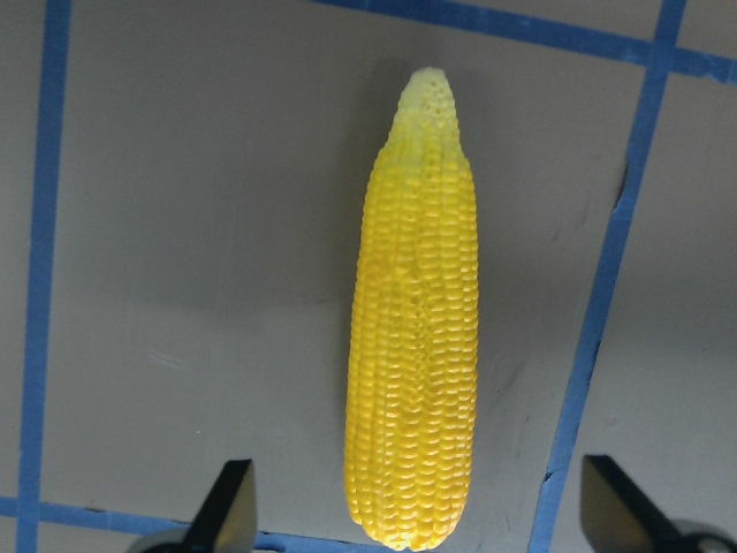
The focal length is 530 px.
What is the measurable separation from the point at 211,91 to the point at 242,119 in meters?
0.02

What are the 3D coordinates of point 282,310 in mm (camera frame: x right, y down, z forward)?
(-39, 15, 229)

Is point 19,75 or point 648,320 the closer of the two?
point 19,75

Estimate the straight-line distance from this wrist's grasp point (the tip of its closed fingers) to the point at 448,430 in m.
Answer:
0.04

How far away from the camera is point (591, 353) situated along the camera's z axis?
23.7 cm

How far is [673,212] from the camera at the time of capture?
226 millimetres

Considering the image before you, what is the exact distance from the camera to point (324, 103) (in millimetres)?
213

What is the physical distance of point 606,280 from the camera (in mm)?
231

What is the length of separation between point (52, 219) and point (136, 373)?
0.239 feet

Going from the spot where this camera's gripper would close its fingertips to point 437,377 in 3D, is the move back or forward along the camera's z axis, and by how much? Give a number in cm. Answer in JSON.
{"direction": "forward", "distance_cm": 3.0}

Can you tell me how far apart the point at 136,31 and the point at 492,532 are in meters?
0.27

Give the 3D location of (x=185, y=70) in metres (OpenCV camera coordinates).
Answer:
(-0.074, -0.080, 0.209)

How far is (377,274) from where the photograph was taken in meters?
0.19

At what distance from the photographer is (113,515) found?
24.3 cm

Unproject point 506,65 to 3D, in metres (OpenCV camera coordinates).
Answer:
(0.053, -0.084, 0.213)

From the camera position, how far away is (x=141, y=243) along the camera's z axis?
8.70 inches

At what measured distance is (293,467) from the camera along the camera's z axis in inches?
9.55

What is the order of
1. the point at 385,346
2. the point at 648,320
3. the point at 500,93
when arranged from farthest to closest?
the point at 648,320 > the point at 500,93 > the point at 385,346

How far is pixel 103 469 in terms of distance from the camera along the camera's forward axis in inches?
9.41

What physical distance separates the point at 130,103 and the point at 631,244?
215 millimetres

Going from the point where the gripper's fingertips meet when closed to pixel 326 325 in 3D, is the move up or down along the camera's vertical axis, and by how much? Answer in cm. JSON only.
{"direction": "up", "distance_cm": 3.7}

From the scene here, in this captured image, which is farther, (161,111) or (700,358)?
(700,358)

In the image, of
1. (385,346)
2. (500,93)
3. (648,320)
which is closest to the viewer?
(385,346)

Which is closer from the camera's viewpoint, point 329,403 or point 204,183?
point 204,183

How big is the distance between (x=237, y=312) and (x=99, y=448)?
89 mm

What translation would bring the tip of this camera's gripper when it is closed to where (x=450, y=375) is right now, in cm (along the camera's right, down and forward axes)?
(1.6, -2.2, 3.4)

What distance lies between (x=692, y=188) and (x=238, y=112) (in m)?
0.19
